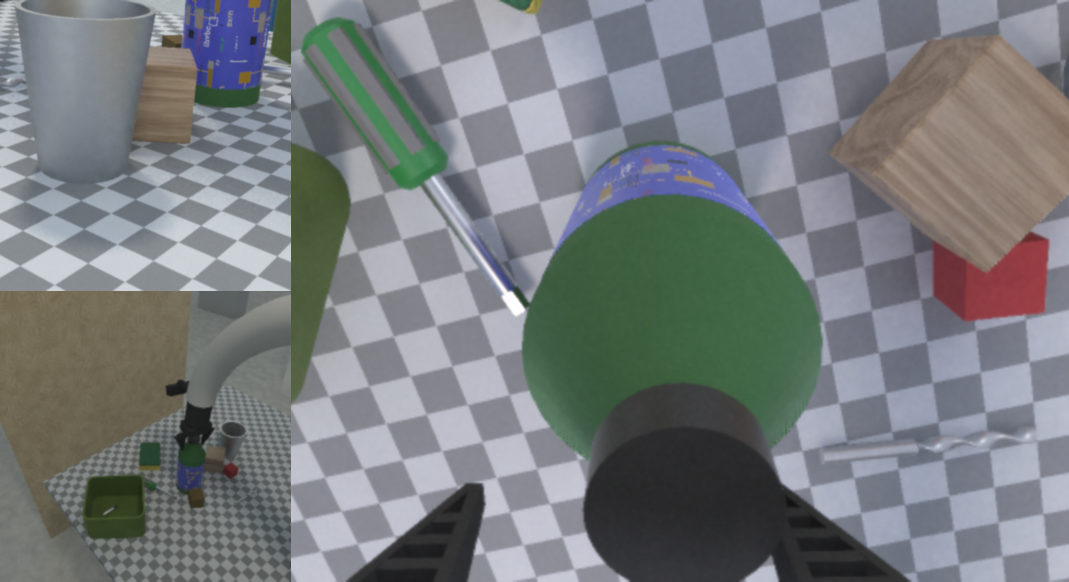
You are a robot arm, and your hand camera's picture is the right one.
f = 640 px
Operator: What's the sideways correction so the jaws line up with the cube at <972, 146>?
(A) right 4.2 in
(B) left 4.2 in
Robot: A
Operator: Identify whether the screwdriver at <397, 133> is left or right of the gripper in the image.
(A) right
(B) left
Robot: B
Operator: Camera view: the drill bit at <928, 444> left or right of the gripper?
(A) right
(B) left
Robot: A
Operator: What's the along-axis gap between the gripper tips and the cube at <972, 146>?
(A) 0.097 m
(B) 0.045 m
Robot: A
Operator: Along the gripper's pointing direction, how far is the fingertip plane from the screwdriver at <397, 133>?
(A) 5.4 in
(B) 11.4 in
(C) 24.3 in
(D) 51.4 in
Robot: A
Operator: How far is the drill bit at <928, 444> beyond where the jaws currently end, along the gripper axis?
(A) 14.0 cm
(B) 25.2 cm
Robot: A
